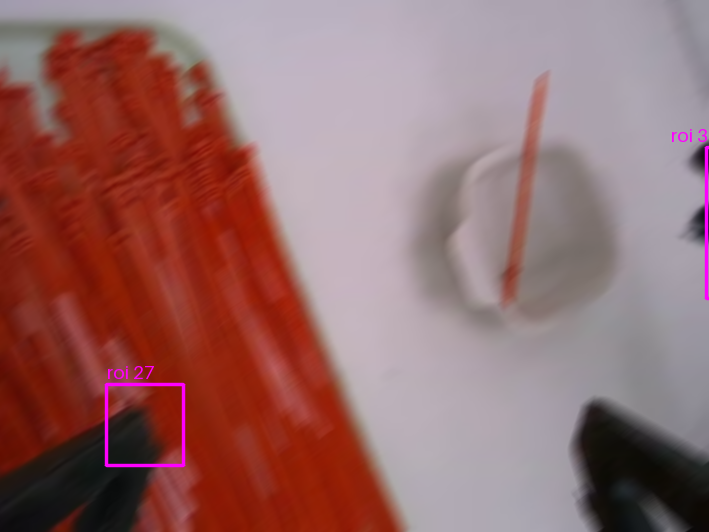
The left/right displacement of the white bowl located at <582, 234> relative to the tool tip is 0.213 m to the right.
